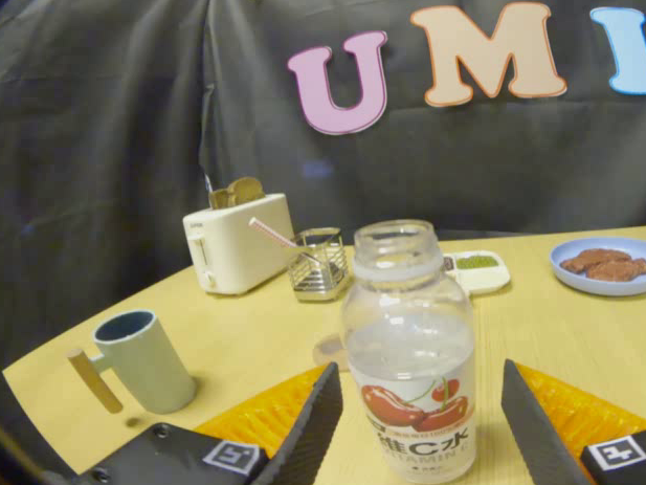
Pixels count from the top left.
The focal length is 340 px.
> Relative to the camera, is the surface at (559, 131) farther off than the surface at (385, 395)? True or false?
True
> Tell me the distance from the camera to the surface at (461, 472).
Roughly 155 millimetres from the viewpoint.
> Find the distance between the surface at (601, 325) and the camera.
Estimated at 264 millimetres.
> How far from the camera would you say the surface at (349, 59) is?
I'd say 830 millimetres.
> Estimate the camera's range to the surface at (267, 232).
Its depth is about 506 millimetres.
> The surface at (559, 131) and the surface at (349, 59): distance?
601 millimetres or so.
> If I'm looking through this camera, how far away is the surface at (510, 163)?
Roughly 690 millimetres.
